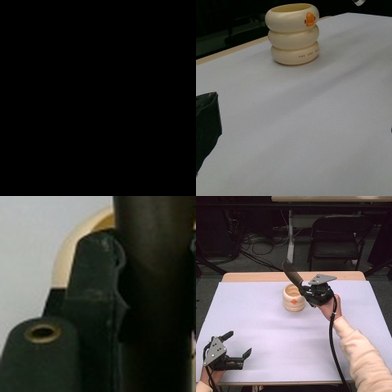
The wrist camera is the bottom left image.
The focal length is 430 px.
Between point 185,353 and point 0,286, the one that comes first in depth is point 185,353.
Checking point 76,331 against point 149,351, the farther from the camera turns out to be point 149,351.
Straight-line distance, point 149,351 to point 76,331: 3 centimeters.
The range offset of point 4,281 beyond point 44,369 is 24 centimeters.
